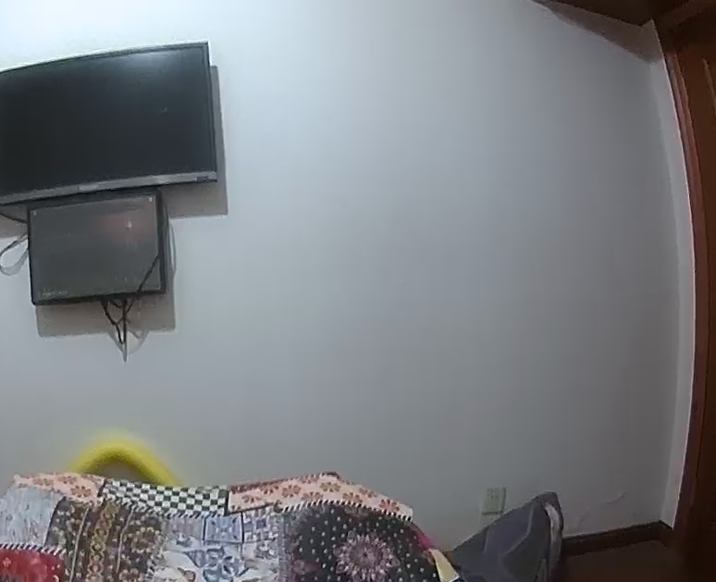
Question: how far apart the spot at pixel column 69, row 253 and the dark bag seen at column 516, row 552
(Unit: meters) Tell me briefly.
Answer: About 1.54 m, straight-line.

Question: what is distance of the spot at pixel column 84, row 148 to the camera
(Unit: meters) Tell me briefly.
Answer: 1.47 m, roughly.

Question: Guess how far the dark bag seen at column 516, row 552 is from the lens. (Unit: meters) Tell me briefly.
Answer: Close to 1.50 m.

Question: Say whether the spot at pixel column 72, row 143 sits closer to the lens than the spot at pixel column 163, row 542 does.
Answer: no

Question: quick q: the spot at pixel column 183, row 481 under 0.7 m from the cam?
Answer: no

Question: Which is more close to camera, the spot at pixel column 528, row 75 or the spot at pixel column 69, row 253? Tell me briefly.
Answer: Going with the spot at pixel column 69, row 253.

